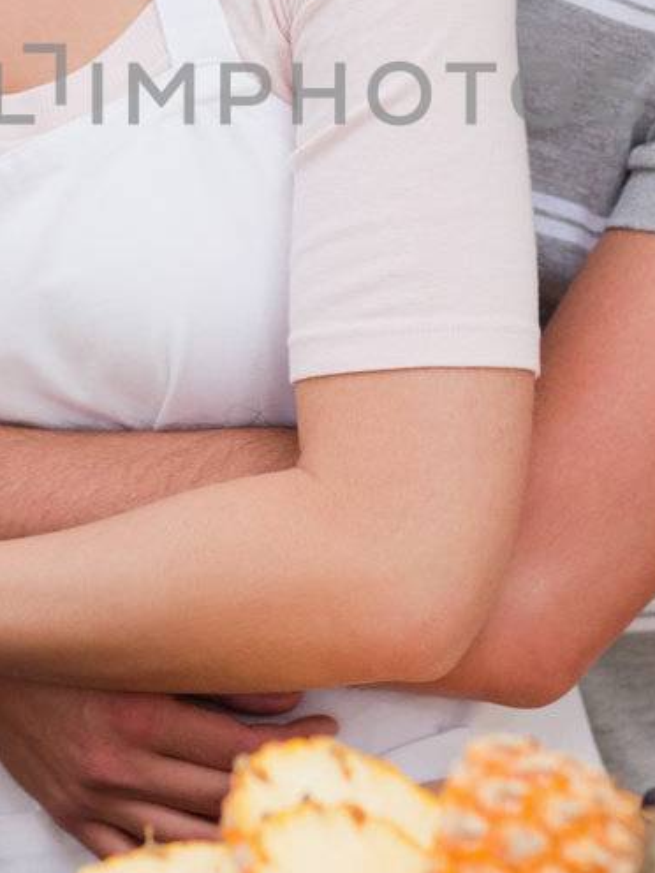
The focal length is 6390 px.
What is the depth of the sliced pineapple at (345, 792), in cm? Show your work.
Edge pixels: (230, 788), (436, 793)
Real span ≈ 5.9 cm
Apparent span = √((436 − 230)² + (793 − 788)²) = 206 px
Distance = focal length × real span / apparent span = 6390 × 5.9 / 206 = 183.0 cm
